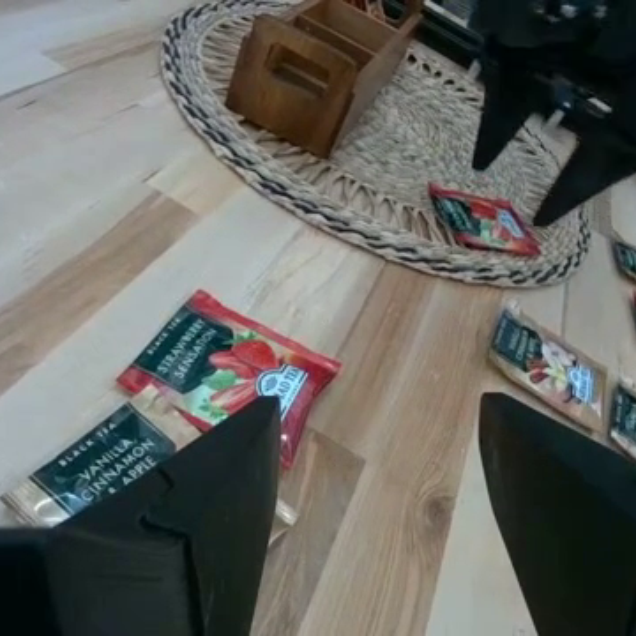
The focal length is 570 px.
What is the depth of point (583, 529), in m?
0.070
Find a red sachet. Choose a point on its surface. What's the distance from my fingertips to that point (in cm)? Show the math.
Where the fingertips would meet: at (385, 423), depth: about 11.0 cm
Red sachet: at (216, 361), depth: about 24.8 cm
Ahead = object depth - fingertip depth = 24.8 - 11.0 = 13.8 cm
Right of the fingertips: about -6.0 cm
Down from the fingertips: about -0.3 cm
Distance = sqrt(ahead^2 + right^2 + down^2) = sqrt(13.8^2 + (-6.0)^2 + (-0.3)^2) = 15.1 cm
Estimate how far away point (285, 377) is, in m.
0.255
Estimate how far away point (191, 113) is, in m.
0.370
